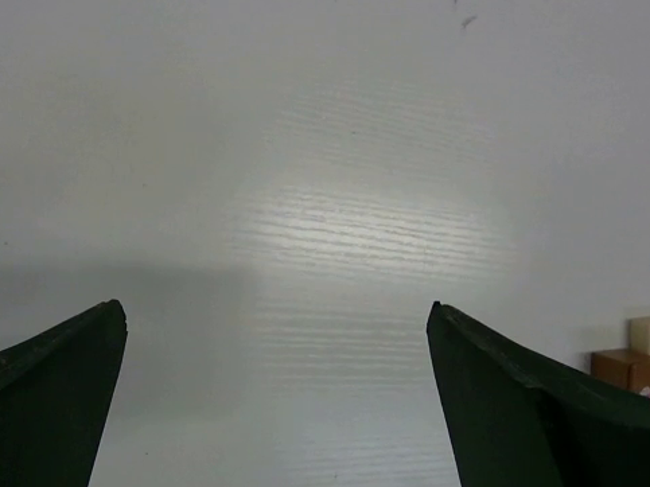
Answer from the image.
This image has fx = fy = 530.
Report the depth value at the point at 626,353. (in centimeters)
32.8 centimeters
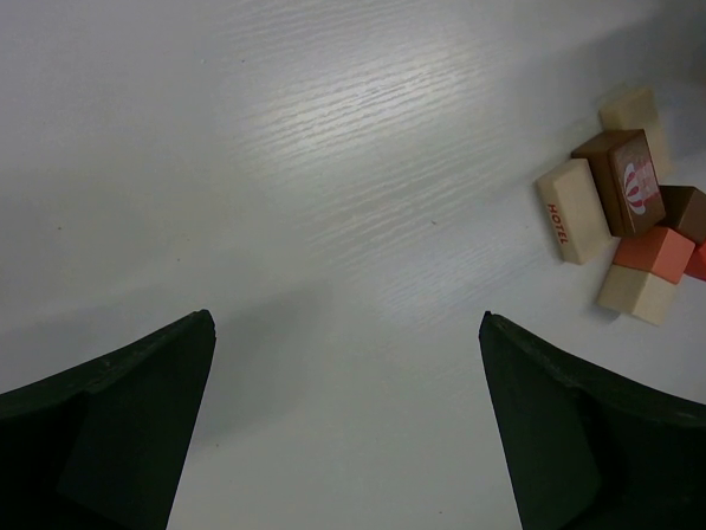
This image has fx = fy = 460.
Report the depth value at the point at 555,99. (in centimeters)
27.0 centimeters
